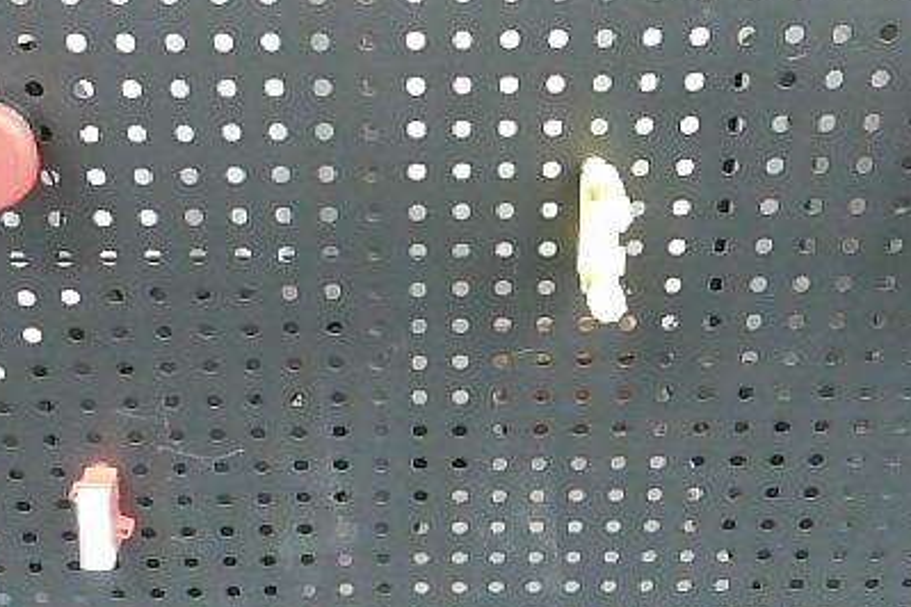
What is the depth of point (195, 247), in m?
0.401
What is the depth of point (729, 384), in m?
0.434
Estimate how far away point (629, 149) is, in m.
0.391
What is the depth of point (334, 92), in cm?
38.0
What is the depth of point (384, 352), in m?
0.428
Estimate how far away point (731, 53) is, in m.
0.379
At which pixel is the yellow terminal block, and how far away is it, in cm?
(601, 256), 36.7 cm
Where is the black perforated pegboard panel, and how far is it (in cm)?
(240, 249), 40.4 cm
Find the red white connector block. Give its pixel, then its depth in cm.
(103, 523), 43.7 cm
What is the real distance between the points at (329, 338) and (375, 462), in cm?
5.8
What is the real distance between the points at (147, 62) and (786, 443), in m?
0.283
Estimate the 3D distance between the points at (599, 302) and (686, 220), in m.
0.054
